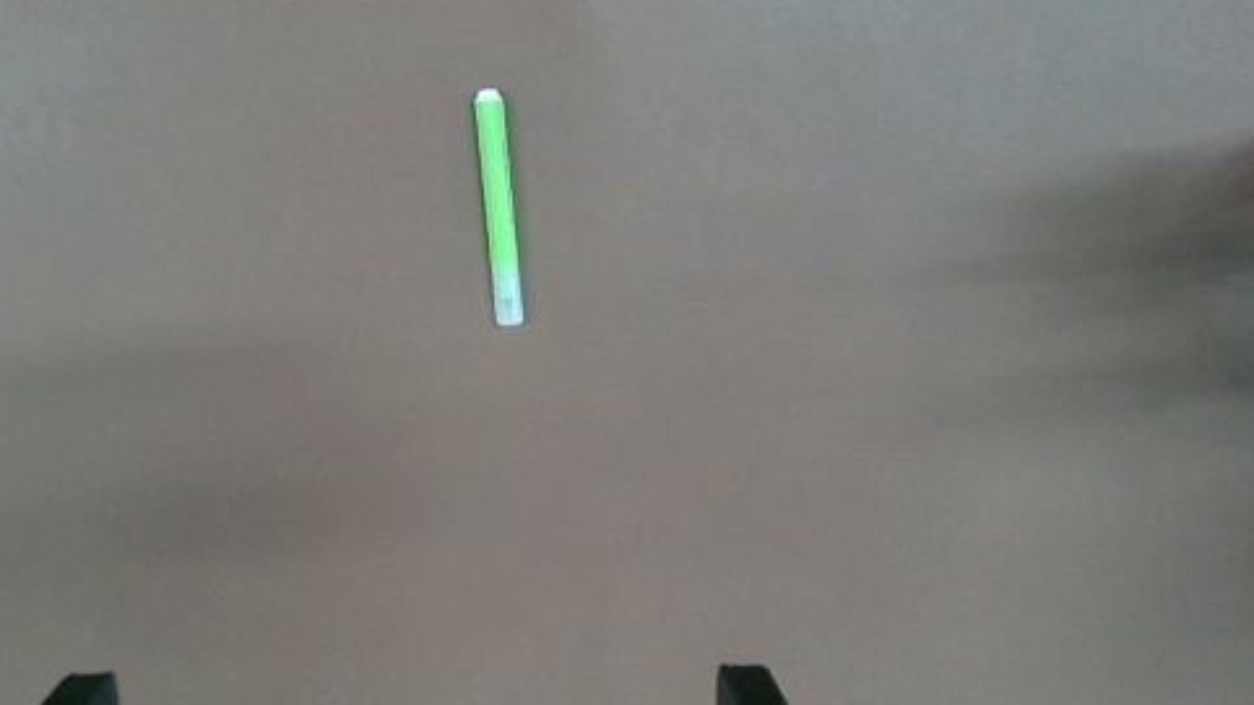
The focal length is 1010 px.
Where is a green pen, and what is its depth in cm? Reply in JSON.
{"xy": [487, 105], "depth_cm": 55.8}
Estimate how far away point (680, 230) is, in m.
0.574
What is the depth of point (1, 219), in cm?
57.6
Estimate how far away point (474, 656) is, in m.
0.620
